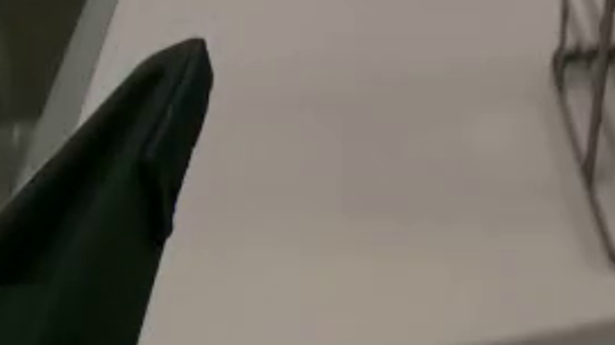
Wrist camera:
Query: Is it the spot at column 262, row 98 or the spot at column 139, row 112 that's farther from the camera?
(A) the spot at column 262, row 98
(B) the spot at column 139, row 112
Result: A
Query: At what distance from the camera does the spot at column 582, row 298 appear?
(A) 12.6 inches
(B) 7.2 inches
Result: A
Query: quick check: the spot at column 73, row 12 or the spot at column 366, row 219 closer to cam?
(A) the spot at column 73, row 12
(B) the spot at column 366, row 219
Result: B
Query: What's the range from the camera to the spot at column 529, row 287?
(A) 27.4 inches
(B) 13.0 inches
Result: B
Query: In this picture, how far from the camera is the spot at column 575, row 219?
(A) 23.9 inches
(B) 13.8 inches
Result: B
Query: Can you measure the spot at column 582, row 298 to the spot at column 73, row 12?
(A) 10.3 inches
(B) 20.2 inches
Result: B
